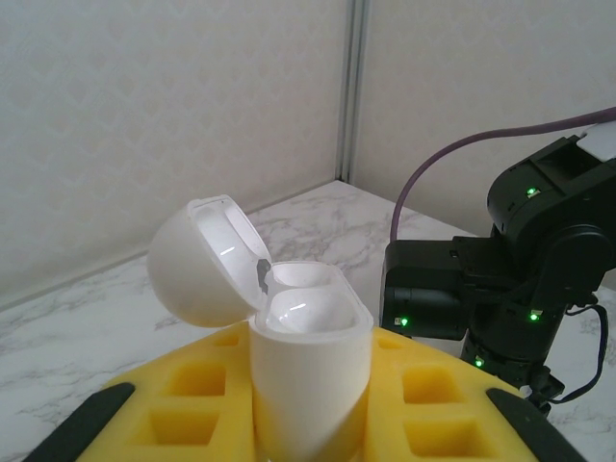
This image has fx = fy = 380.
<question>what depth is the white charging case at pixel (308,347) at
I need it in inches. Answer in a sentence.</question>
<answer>The white charging case at pixel (308,347) sits 2.2 inches from the camera.</answer>
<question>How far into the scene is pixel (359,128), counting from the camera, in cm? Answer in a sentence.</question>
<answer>Along the camera's viewing axis, pixel (359,128) is 91.5 centimeters out.</answer>
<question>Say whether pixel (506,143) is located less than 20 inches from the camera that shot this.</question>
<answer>no</answer>
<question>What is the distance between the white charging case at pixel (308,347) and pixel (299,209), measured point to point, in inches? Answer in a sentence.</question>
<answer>The direct distance between the white charging case at pixel (308,347) and pixel (299,209) works out to 28.9 inches.</answer>
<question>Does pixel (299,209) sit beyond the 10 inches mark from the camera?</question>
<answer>yes</answer>
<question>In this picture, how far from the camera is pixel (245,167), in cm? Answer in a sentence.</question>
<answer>Relative to the camera, pixel (245,167) sits at a depth of 75.9 centimeters.</answer>
